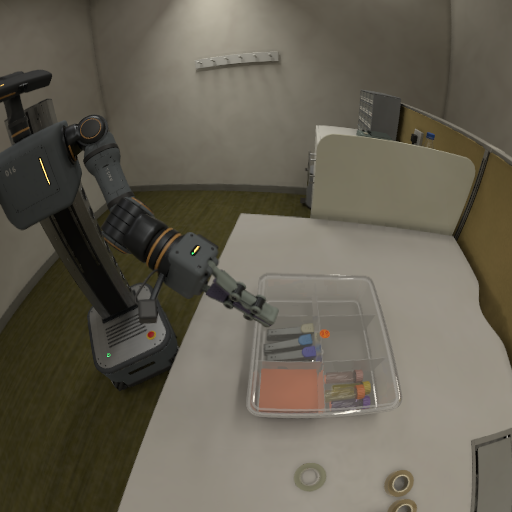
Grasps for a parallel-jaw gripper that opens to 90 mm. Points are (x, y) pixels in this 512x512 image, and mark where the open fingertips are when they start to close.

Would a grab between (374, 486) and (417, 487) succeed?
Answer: Yes

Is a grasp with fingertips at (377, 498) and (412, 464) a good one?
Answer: Yes

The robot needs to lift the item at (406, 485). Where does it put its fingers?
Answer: [[392, 498], [399, 463]]

